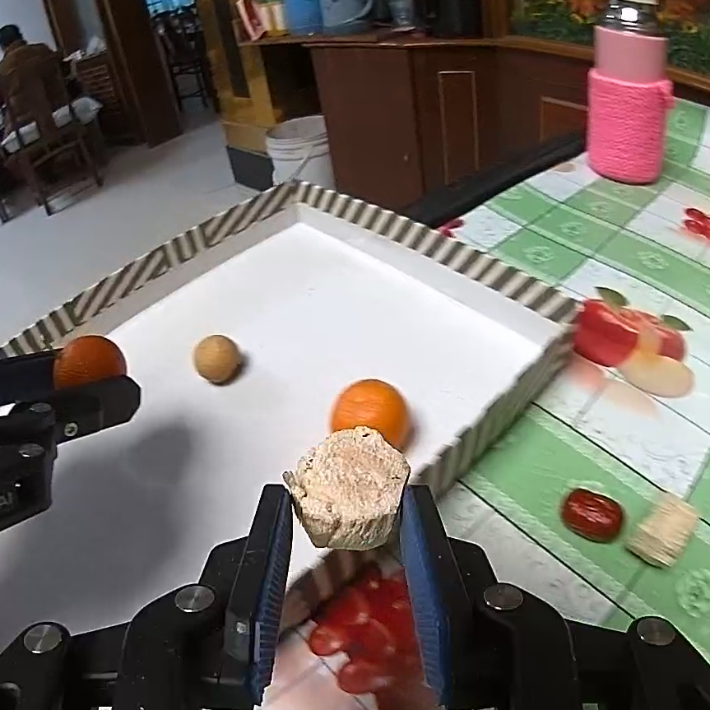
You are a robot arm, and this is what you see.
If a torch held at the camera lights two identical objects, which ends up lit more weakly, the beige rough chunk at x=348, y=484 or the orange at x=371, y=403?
The orange.
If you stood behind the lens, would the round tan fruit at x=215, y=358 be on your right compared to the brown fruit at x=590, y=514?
No.
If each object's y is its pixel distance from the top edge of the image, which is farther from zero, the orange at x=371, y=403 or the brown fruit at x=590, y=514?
The brown fruit.
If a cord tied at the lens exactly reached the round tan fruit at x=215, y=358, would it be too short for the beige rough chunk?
No.
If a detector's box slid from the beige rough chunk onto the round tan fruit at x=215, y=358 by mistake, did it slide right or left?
Left.
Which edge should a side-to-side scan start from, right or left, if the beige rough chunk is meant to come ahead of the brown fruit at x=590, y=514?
Left.
